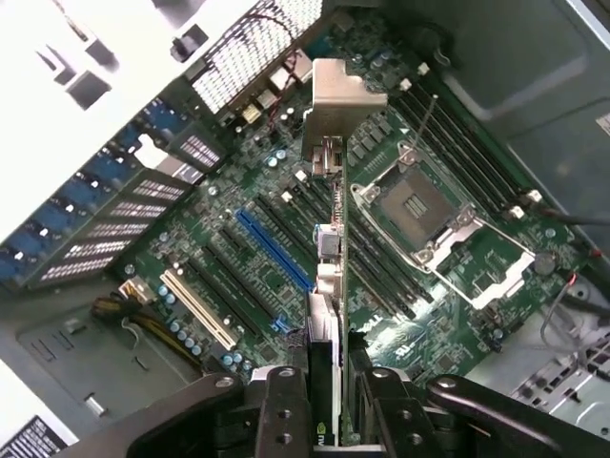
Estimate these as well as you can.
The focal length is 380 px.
Compared with the motherboard at (x=230, y=286), is the gpu at (x=324, y=305) closer to the camera? Reply YES or NO.
Answer:
YES
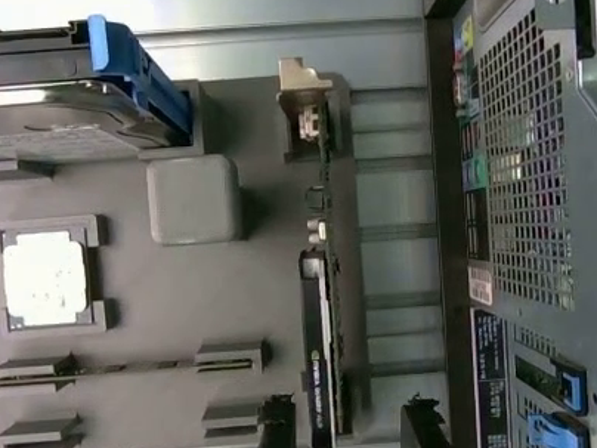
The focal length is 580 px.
Compared with the silver bracket at (x=308, y=108), is pixel (x=381, y=164) closer to the camera? Reply YES or NO.
Answer:
NO
